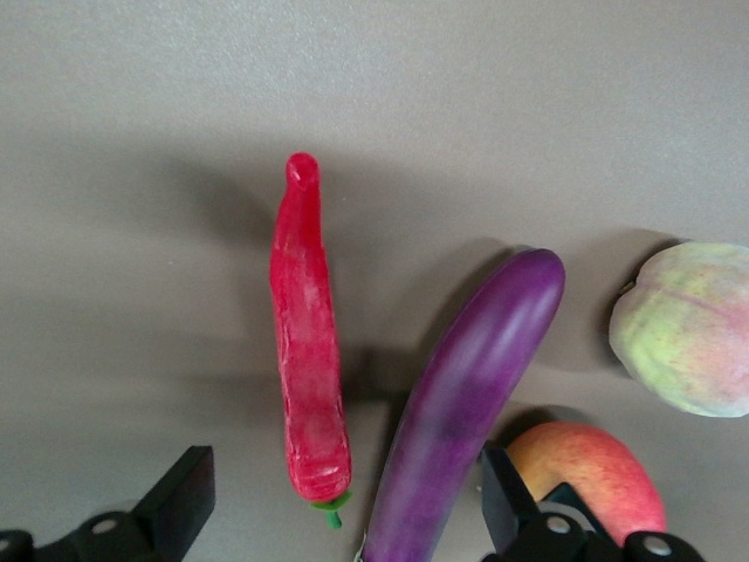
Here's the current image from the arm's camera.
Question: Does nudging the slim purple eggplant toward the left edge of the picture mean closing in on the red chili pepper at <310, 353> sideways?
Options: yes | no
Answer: yes

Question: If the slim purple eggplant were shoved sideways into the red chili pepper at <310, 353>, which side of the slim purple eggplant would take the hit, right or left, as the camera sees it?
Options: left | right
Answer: left

